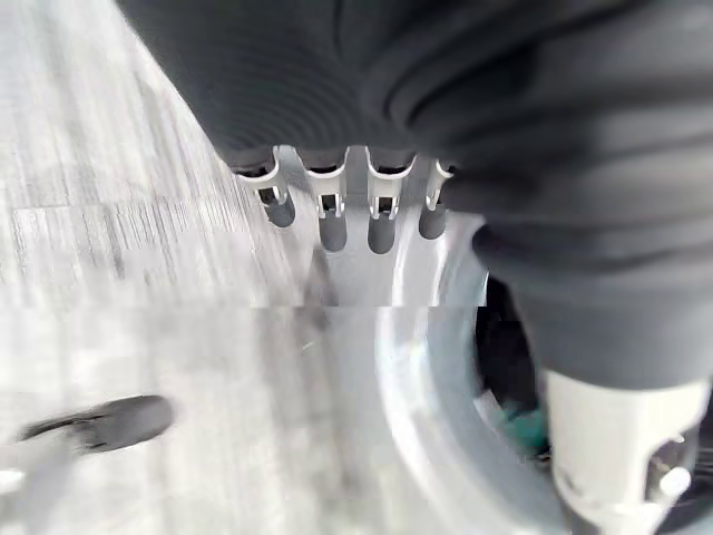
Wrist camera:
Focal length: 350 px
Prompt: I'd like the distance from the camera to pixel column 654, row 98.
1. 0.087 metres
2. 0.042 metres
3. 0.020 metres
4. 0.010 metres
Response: 2.

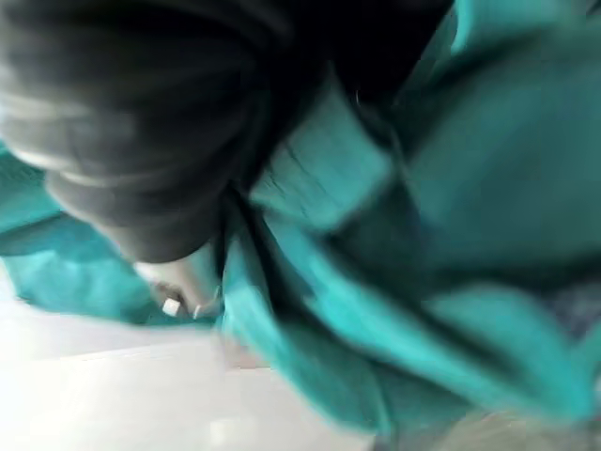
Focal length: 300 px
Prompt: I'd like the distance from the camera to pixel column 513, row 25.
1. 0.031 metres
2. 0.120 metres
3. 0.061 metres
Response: 3.

